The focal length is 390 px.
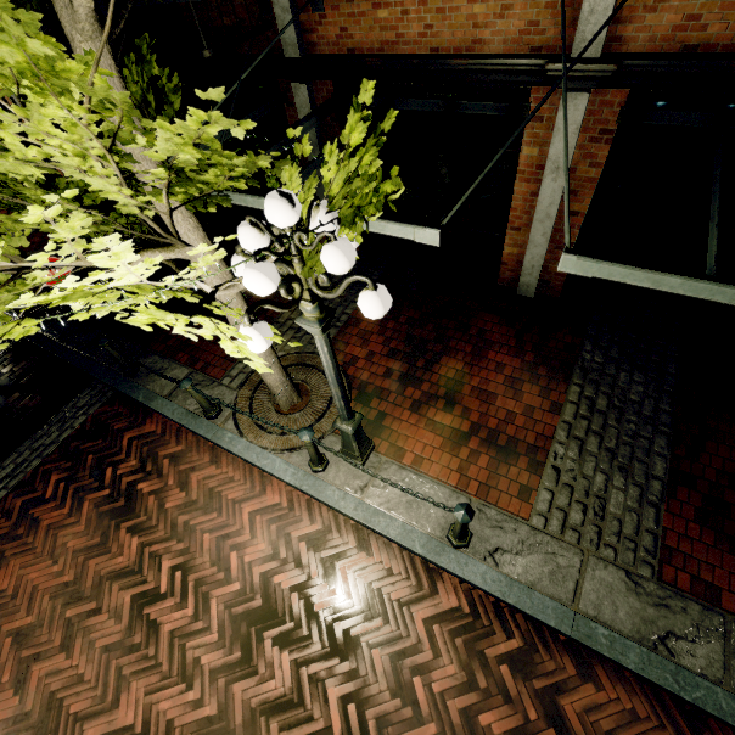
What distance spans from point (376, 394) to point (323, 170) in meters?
3.60

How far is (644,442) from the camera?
16.3 feet

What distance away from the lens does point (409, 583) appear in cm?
445

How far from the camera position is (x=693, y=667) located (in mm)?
3639

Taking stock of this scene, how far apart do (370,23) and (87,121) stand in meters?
4.64

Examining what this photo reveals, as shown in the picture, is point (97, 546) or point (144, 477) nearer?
point (97, 546)

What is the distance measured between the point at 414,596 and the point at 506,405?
2751 millimetres

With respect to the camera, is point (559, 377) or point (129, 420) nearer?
point (559, 377)

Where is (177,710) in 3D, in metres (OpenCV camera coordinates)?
(-1.94, 3.49, 3.99)

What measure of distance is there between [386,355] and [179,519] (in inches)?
149

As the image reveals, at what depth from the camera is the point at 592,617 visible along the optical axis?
3.95m

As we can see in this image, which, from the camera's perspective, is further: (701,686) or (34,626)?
(34,626)

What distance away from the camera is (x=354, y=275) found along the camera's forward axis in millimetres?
2714

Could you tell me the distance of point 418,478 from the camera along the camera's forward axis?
5.04 metres

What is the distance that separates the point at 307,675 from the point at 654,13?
7.53 metres

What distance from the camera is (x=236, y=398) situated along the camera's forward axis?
6.18 m

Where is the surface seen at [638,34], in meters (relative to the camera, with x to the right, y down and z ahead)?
(2.80, -3.44, 4.01)

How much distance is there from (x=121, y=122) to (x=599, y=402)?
590 centimetres

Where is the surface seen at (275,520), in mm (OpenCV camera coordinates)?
(-1195, 1978, 5070)

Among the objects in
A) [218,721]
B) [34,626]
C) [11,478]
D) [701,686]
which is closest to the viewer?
[701,686]

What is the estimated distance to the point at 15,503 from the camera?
18.6 feet

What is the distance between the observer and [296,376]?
6316 mm

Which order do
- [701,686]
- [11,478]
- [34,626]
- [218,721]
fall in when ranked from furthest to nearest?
[11,478]
[34,626]
[218,721]
[701,686]
